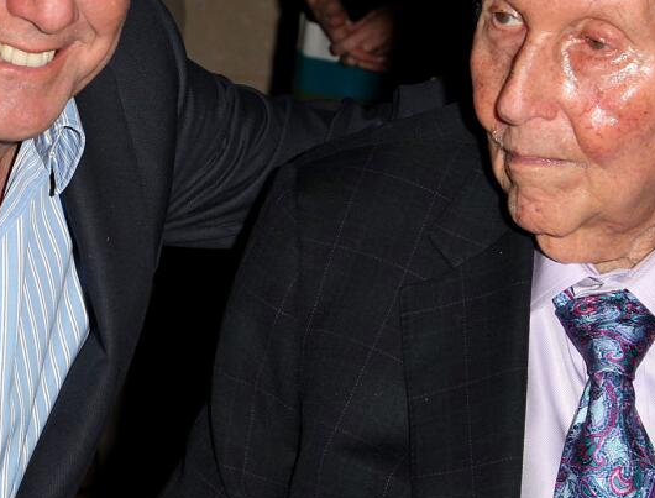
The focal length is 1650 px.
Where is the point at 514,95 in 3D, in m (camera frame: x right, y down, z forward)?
(0.18, -0.15, 1.62)

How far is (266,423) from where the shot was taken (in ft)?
5.71

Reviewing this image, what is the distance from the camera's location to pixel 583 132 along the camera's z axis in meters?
1.63

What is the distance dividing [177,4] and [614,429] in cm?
240

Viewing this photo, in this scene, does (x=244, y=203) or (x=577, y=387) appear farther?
(x=244, y=203)

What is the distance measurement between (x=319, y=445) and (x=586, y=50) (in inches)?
19.0

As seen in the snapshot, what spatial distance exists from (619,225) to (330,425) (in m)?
0.37

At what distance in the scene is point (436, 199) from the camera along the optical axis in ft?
5.92

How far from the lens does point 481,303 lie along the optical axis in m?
1.73

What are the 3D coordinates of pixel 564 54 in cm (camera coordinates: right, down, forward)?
(23, -19, 161)

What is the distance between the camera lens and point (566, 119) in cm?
162

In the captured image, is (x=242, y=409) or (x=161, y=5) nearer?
(x=242, y=409)

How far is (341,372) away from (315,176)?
0.76ft

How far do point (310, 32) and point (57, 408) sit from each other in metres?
1.82

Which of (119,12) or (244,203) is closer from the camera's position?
(119,12)

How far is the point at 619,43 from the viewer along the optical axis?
1607 millimetres

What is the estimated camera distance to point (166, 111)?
200cm

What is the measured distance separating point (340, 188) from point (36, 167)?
1.12 feet

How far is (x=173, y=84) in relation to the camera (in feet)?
6.68

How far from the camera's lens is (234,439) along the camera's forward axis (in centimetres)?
174

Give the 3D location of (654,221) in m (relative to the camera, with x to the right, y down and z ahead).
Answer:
(0.35, -0.03, 1.80)
